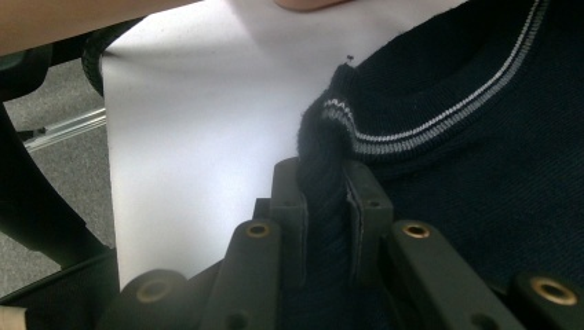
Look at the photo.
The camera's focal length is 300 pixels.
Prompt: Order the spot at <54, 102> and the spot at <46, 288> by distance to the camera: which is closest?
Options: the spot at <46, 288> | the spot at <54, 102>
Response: the spot at <46, 288>

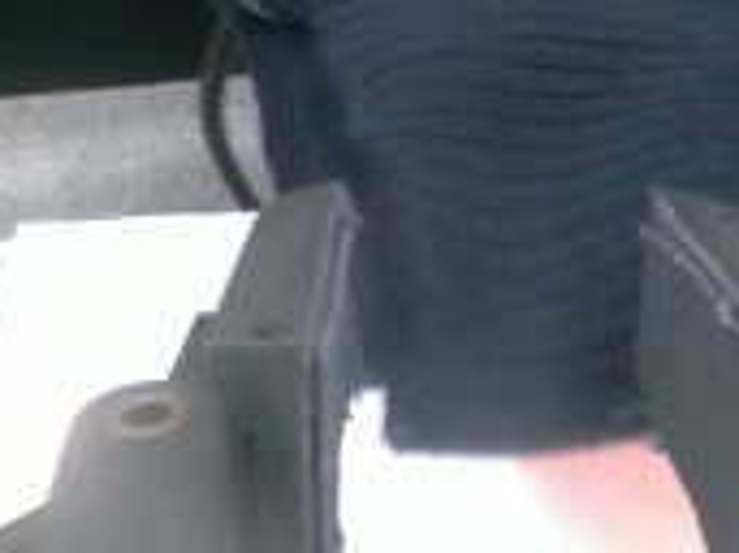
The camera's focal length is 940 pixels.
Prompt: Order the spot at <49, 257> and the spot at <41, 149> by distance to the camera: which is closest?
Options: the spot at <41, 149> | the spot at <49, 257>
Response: the spot at <49, 257>

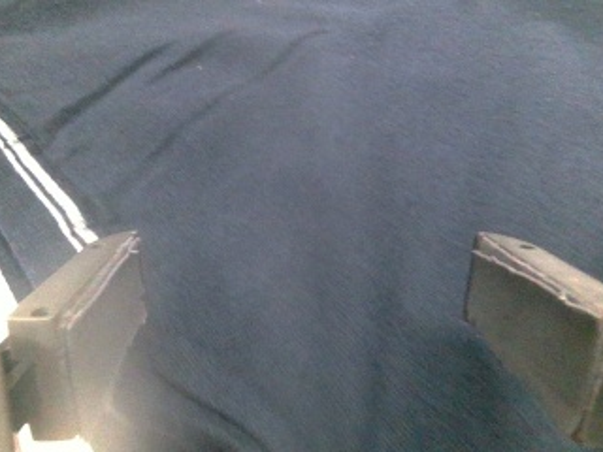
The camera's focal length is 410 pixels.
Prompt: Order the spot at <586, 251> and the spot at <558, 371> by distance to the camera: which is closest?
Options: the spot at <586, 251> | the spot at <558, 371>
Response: the spot at <558, 371>

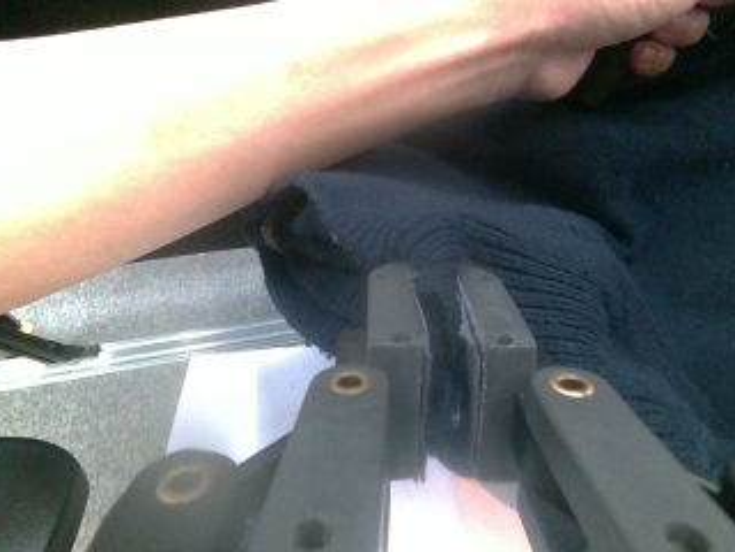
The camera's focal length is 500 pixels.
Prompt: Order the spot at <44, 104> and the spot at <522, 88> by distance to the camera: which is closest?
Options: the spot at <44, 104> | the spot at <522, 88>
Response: the spot at <44, 104>

